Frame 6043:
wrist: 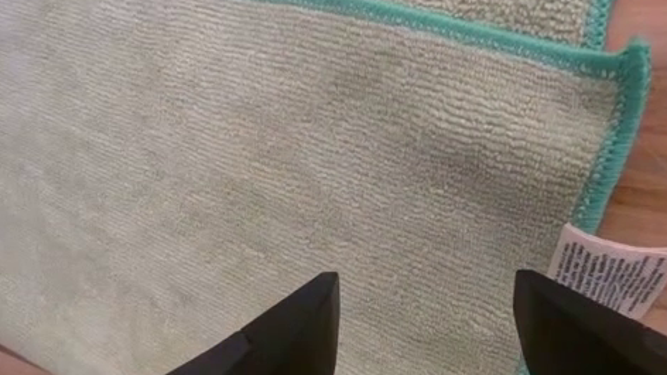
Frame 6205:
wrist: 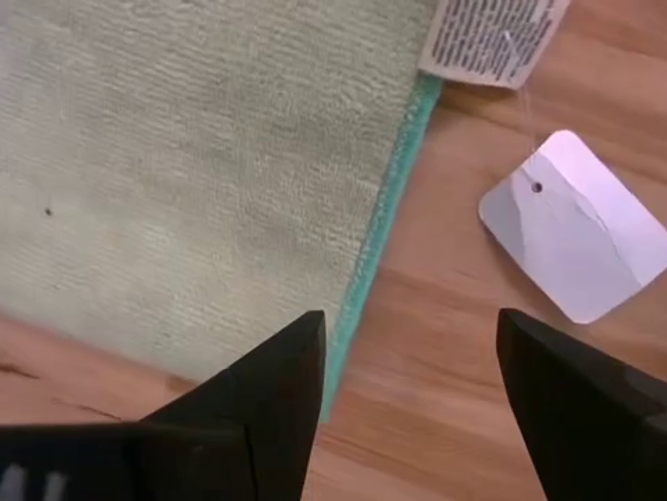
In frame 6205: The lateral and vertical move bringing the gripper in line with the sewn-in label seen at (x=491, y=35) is 0.019 meters right and 0.067 meters up.
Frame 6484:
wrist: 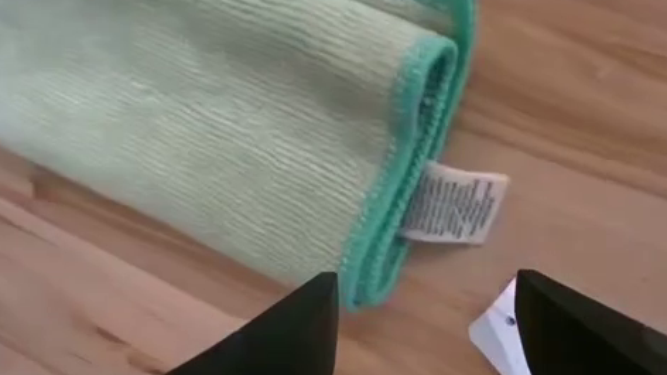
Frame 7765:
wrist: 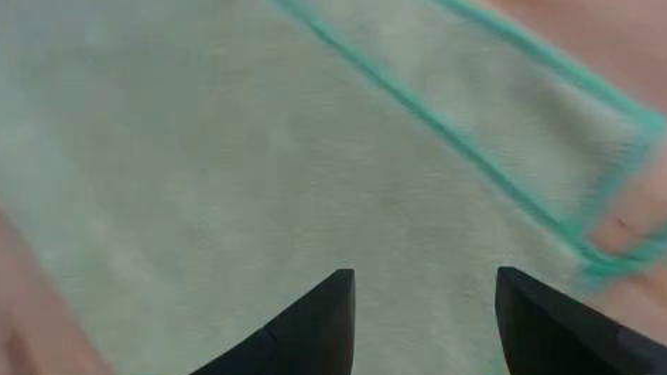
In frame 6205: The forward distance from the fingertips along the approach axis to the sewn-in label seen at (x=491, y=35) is 0.028 meters.
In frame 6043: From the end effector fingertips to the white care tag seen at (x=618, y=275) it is 0.054 meters.
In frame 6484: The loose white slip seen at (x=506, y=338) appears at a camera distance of 0.145 meters.
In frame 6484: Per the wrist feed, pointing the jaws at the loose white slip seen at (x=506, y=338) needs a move down.
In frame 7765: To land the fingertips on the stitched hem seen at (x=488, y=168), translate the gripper 0.026 meters right, 0.011 meters up and 0.065 meters forward.
